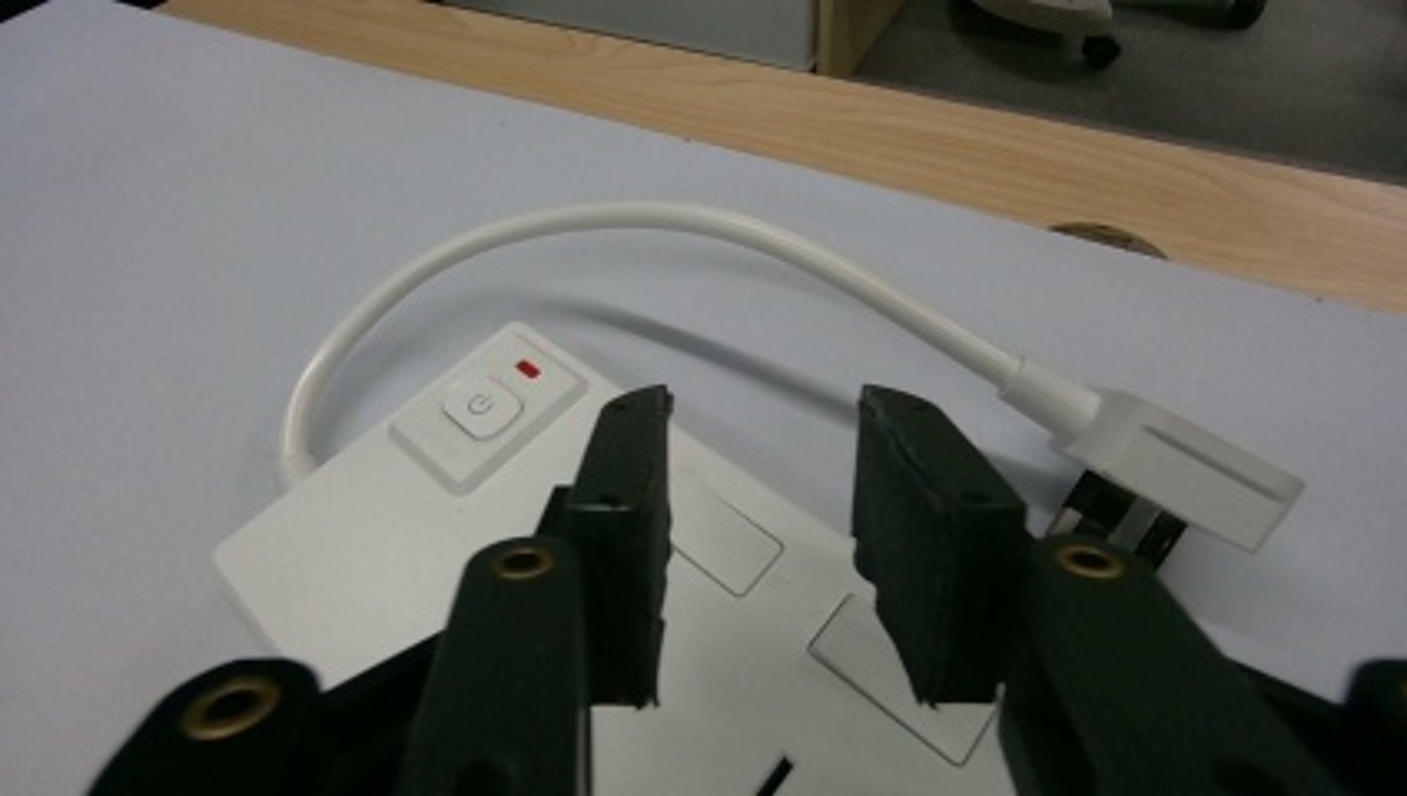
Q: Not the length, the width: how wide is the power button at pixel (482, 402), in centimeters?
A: The power button at pixel (482, 402): about 1.2 centimeters.
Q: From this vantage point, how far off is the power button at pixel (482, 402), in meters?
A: Approximately 0.162 meters.
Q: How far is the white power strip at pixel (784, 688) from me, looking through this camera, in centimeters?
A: 12.0 centimeters or so.
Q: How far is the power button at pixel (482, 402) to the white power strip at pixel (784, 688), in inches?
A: Approximately 3.5 inches.
